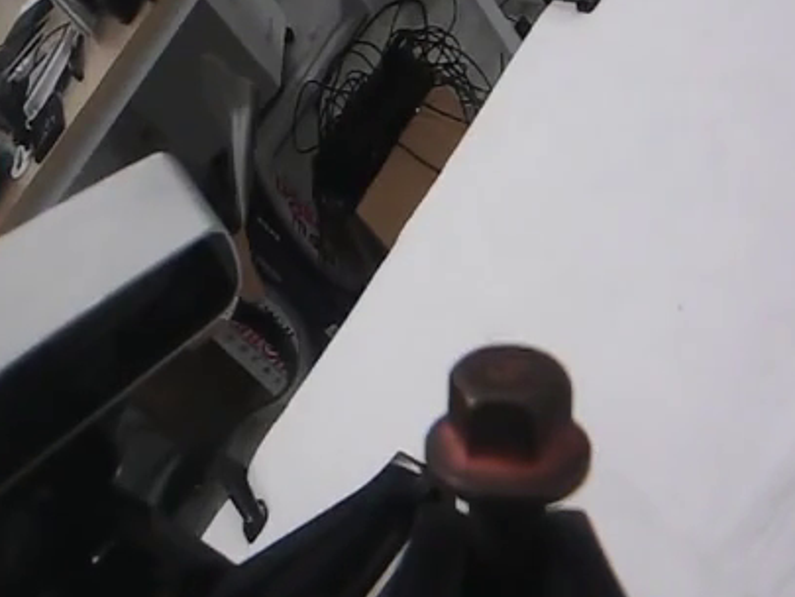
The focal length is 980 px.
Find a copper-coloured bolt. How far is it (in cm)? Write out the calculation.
Pixel: (511, 440)
Opposite edges: (505, 497), (514, 346)
Apparent size = sqrt((514 - 505)^2 + (497 - 346)^2) = 151 px
Actual size: about 1.5 cm
Distance from the camera = focal length * actual size / apparent size = 980 * 1.5 / 151 = 9.7 cm
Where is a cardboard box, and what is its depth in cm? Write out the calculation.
Pixel: (432, 136)
Opposite edges: (371, 232), (456, 98)
Apparent size = sqrt((456 - 371)^2 + (232 - 98)^2) = 159 px
Actual size: about 28.9 cm
Distance from the camera = focal length * actual size / apparent size = 980 * 28.9 / 159 = 178.1 cm
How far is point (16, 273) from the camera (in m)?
0.154
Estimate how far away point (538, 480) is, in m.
0.092
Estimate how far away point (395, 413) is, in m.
0.595
